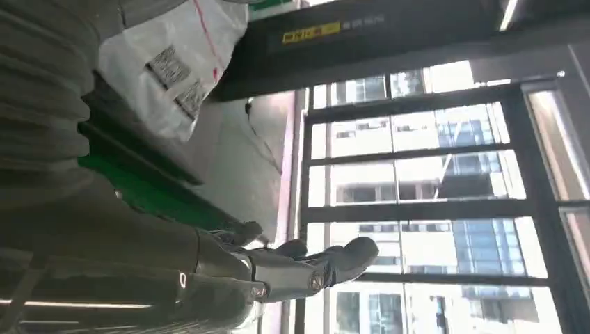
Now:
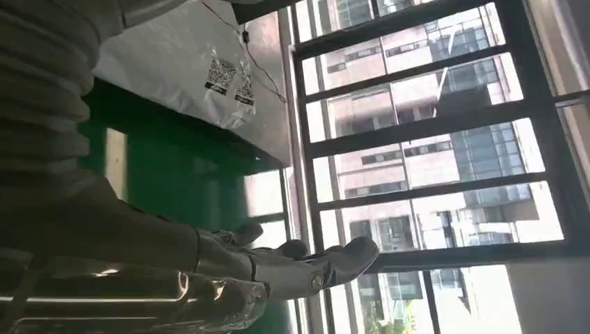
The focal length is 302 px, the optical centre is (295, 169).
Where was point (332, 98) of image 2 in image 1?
[337, 165]
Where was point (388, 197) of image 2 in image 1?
[381, 277]
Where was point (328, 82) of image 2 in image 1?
[335, 148]
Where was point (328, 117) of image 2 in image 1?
[330, 183]
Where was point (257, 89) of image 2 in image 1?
[253, 158]
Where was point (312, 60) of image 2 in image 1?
[323, 125]
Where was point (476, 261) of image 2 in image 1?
out of view
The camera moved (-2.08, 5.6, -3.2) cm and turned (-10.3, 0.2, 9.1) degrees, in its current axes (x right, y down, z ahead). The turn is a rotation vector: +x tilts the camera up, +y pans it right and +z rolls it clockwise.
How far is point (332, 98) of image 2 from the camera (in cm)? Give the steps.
Same point in image 1: (337, 165)
Lens distortion: small
Without the rotation = (337, 165) rotated by (10.3, -0.2, -9.1) degrees = (331, 104)
Disparity in y = 104 - 98 = 6 px, too small to triangulate
Depth by eye: about 325.6 cm
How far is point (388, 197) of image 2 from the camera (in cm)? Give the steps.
Same point in image 1: (381, 277)
Lens distortion: small
Without the rotation = (381, 277) rotated by (10.3, -0.2, -9.1) degrees = (387, 205)
Disparity in y = 205 - 197 = 8 px, too small to triangulate
Depth by eye: about 290.4 cm
